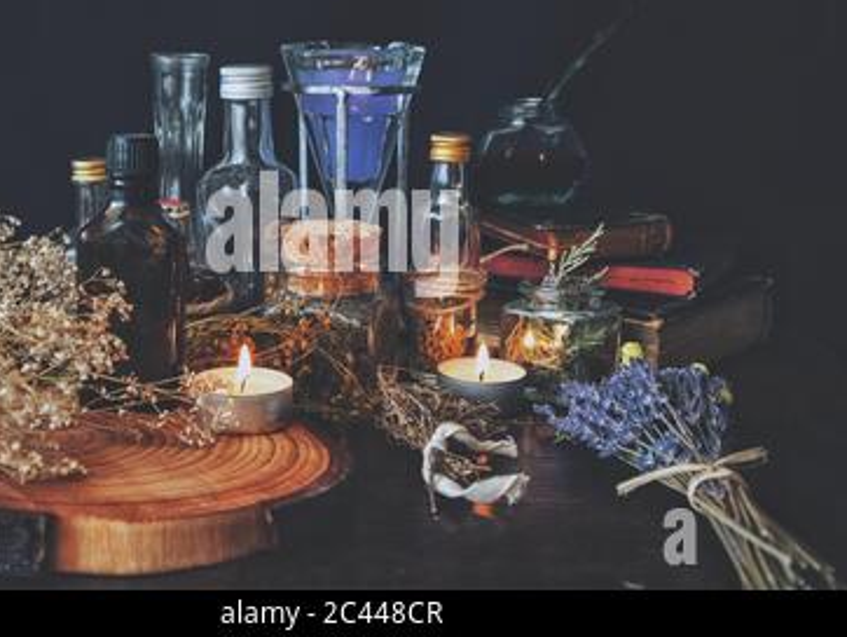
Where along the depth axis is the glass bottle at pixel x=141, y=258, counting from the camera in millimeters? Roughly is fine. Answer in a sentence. From the viewpoint of this photo, the glass bottle at pixel x=141, y=258 is 852 millimeters away.
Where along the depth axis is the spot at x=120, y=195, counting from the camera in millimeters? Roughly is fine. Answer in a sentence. From the viewpoint of this photo, the spot at x=120, y=195 is 843 millimeters away.
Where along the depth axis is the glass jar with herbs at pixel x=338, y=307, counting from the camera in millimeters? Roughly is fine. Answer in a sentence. From the viewpoint of this photo, the glass jar with herbs at pixel x=338, y=307 is 893 millimeters away.
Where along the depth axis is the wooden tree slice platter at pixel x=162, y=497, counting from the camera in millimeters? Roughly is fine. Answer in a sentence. From the viewpoint of this photo, the wooden tree slice platter at pixel x=162, y=497 is 749 millimeters away.
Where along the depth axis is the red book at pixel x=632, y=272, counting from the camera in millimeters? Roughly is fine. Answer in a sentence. From the viewpoint of this photo, the red book at pixel x=632, y=272 is 963 millimeters away.
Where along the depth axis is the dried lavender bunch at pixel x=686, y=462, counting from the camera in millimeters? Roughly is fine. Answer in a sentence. From the viewpoint of this photo, the dried lavender bunch at pixel x=686, y=462 is 801 millimeters away.
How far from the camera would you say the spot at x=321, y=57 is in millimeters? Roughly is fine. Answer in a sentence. The distance from the camera to the spot at x=321, y=57 is 992 millimeters.
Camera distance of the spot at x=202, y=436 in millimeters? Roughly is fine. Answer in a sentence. From the lens, the spot at x=202, y=436 is about 809 millimeters away.
